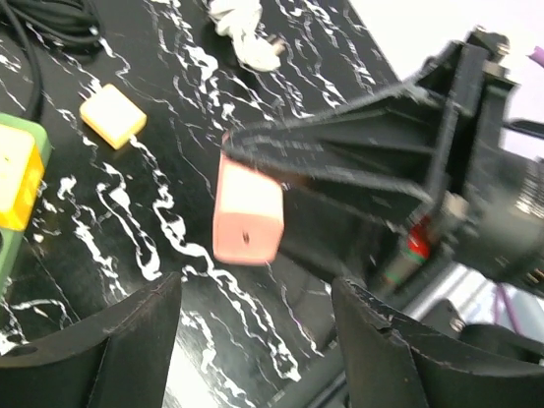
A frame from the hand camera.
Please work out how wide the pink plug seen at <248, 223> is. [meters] roughly 0.027 m
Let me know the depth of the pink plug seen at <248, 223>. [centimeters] roughly 15.5 cm
